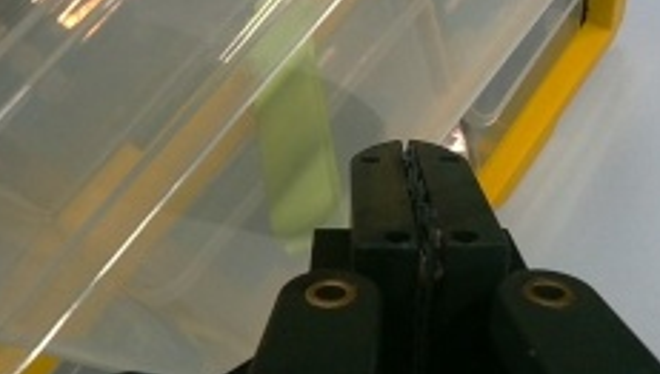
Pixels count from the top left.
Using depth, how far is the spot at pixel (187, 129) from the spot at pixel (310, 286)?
8.5cm.
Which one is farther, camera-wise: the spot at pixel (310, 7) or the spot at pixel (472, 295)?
The spot at pixel (310, 7).
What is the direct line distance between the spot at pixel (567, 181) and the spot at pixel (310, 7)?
22.3cm.
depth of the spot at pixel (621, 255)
31.0cm.
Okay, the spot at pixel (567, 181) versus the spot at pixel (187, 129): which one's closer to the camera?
The spot at pixel (187, 129).
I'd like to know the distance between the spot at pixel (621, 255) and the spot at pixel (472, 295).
26.3cm.
